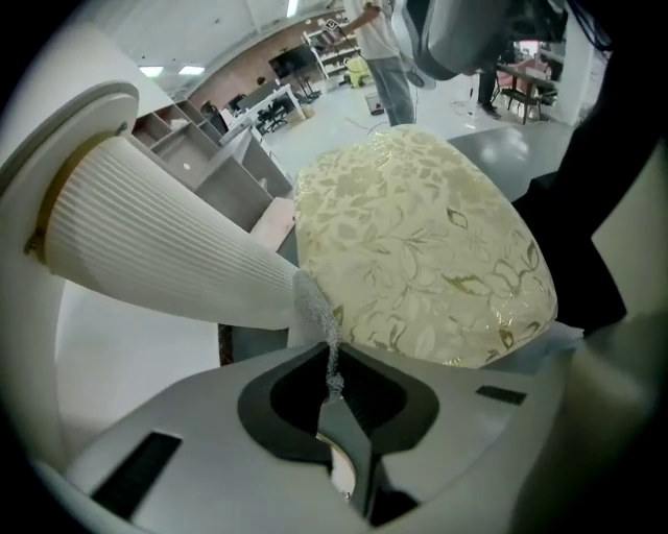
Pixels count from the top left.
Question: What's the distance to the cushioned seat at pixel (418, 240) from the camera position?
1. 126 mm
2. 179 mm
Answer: 1

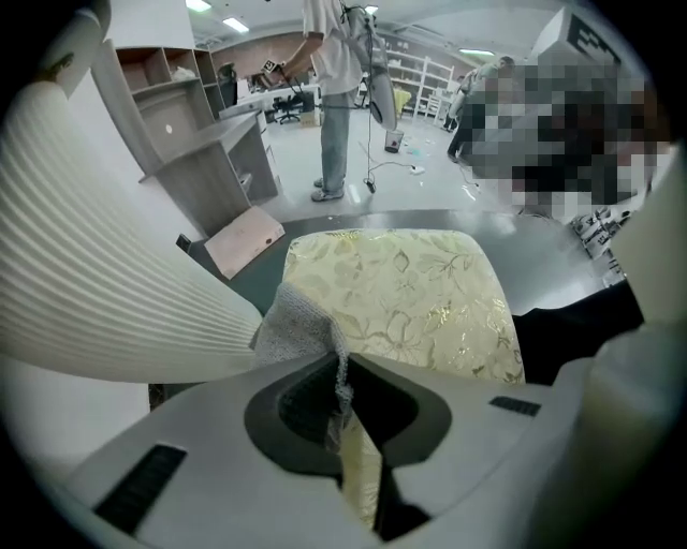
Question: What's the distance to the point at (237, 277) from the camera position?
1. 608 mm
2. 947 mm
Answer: 1

